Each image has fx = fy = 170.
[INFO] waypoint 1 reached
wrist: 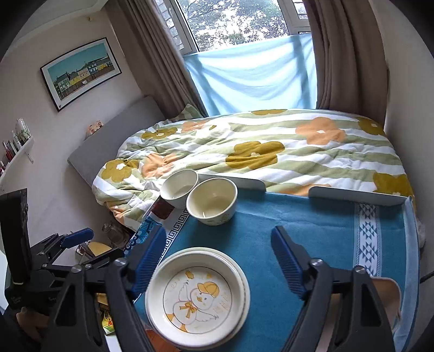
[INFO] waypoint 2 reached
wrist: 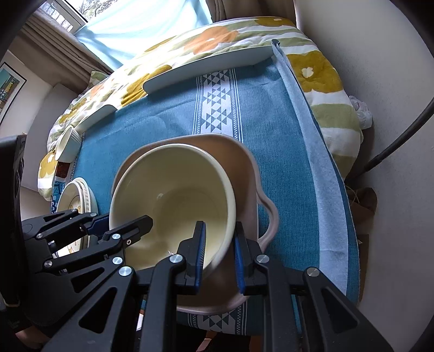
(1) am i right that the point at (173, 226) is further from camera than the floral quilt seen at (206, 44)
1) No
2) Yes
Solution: 1
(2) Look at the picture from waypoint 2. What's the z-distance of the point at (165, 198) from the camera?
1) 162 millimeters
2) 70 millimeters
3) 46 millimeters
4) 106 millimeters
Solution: 1
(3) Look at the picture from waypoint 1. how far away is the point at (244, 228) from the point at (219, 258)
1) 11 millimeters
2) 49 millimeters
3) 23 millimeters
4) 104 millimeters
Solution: 4
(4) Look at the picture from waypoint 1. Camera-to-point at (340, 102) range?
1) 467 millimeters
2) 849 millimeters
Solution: 2
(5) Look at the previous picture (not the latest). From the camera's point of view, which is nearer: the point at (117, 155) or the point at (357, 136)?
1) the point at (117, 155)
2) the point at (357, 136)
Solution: 2
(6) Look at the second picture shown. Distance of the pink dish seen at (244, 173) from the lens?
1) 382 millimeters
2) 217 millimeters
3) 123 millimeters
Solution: 3
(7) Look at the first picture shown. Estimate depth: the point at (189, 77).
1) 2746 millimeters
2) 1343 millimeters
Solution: 2
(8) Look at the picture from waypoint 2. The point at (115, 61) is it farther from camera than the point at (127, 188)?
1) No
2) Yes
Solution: 2
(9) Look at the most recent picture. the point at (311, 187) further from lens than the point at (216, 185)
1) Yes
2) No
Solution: 1
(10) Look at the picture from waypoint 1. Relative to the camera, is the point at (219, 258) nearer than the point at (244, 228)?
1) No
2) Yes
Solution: 2
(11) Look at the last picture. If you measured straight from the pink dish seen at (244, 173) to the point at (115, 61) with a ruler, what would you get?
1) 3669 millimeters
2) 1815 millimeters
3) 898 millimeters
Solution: 2
